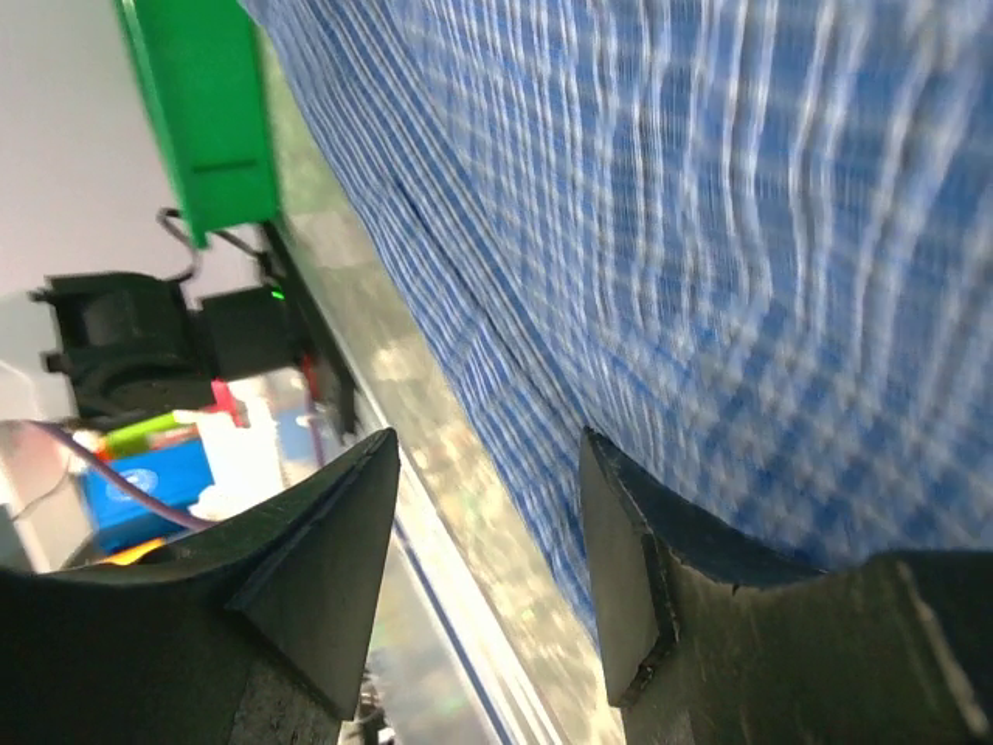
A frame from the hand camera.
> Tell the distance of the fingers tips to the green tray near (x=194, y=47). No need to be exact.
About 0.33 m
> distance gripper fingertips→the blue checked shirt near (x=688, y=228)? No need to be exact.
About 0.07 m
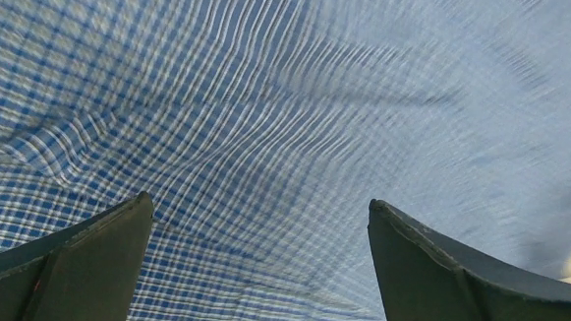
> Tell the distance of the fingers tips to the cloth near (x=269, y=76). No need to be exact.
About 0.09 m
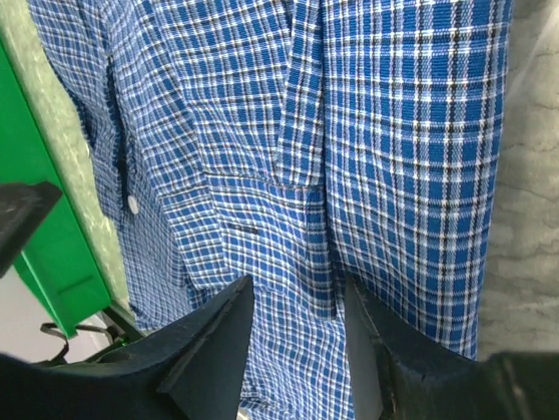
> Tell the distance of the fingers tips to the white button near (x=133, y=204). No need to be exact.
About 0.16 m
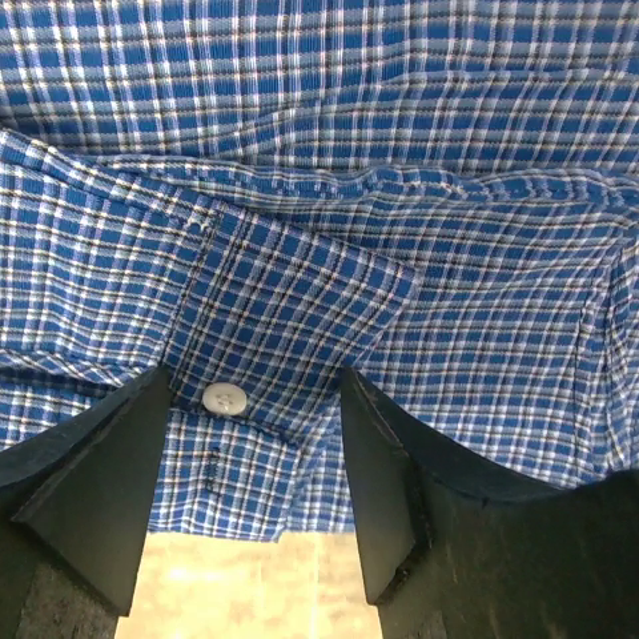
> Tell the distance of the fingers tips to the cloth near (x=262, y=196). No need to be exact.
About 0.05 m
